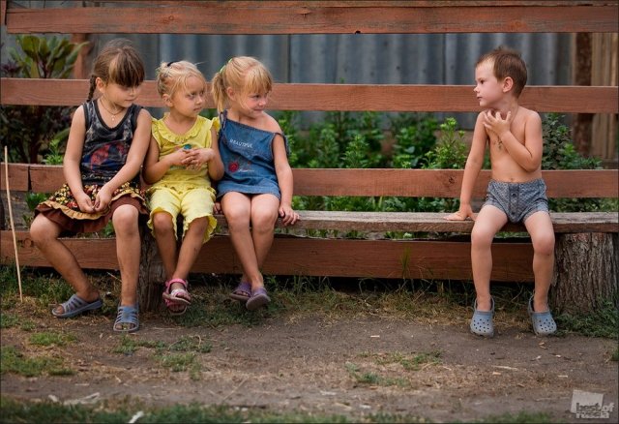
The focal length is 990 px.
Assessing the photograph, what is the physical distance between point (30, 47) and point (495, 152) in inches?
150

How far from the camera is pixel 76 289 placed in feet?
16.7

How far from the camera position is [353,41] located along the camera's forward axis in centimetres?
939

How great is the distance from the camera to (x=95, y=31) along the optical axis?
5633mm

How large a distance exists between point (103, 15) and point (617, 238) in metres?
3.10

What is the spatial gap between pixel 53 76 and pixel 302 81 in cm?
250

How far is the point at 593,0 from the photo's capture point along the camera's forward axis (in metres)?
5.40

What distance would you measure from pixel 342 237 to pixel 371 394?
87.1 inches

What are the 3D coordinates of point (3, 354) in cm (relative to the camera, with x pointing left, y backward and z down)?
(136, -438, 63)

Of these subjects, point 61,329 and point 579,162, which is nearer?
point 61,329

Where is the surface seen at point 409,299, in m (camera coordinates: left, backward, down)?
(-0.55, -5.45, 0.48)

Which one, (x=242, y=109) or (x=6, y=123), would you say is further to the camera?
(x=6, y=123)

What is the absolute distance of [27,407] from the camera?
147 inches

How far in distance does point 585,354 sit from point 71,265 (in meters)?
2.58

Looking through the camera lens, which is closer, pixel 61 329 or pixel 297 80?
pixel 61 329

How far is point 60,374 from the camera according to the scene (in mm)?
4211

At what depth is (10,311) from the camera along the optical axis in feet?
16.9

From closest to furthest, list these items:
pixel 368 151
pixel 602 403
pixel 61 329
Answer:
pixel 602 403 → pixel 61 329 → pixel 368 151

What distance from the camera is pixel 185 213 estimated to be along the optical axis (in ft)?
16.3

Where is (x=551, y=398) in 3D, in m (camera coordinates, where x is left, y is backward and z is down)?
(-0.99, -4.05, 0.76)

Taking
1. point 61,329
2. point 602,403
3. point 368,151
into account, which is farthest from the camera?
point 368,151

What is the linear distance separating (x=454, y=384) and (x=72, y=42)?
5.21 meters

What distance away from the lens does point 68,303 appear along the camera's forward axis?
5.06m
